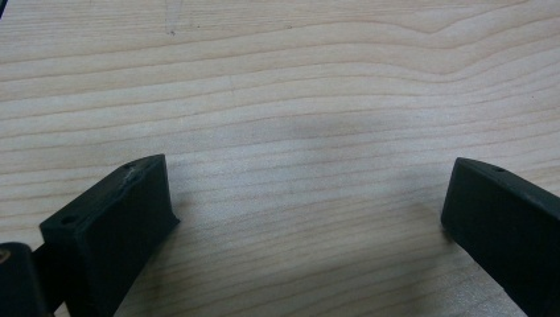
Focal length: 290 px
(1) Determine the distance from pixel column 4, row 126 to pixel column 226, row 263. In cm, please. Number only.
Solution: 10.4
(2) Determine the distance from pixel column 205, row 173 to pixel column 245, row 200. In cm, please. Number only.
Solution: 1.8
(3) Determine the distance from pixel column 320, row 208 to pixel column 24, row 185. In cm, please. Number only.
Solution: 10.6
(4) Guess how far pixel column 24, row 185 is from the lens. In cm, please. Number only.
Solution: 10.2
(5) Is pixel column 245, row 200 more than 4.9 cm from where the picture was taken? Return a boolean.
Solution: True
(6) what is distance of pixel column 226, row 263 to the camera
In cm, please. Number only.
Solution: 9.1
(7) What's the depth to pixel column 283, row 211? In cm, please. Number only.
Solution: 9.8
